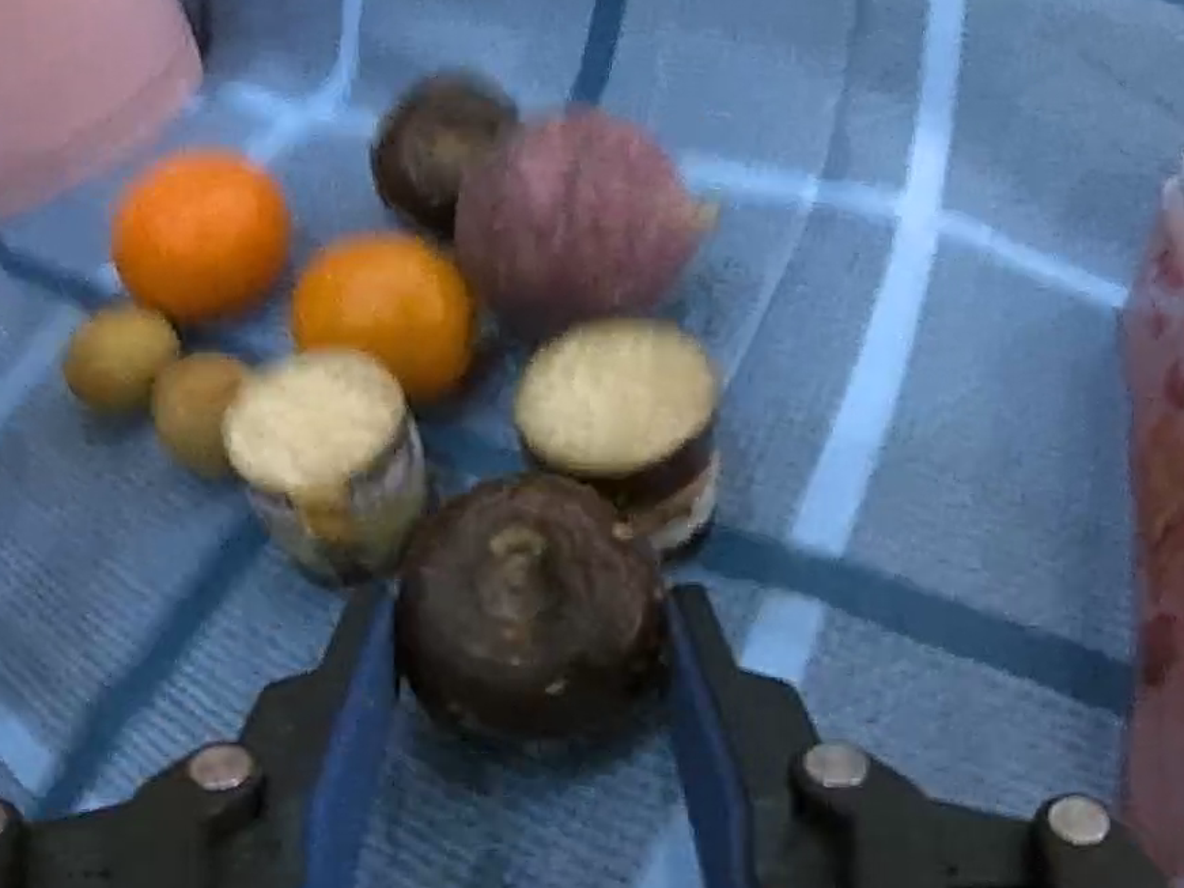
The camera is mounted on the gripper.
- Does the dark wrinkled fruit at pixel column 451, row 117 miss out on being the less distant of it and the dark brown fruit at pixel column 528, row 608 from the lens?
= yes
- A robot reported the dark wrinkled fruit at pixel column 451, row 117 as the more distant object compared with the dark brown fruit at pixel column 528, row 608. Was that report accurate?
= yes
